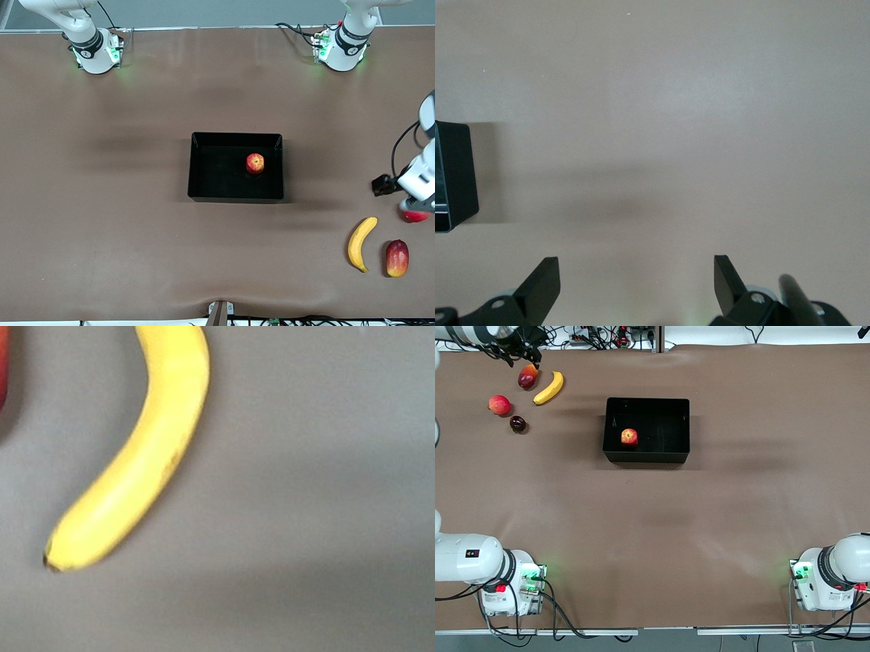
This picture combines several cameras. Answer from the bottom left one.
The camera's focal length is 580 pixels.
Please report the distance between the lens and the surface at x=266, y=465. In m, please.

0.381

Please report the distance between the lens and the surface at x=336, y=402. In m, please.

0.383

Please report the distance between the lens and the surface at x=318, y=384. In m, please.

0.382

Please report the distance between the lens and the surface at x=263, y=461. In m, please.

0.381

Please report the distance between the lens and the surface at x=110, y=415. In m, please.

0.374

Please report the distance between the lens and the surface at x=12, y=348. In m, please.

0.369

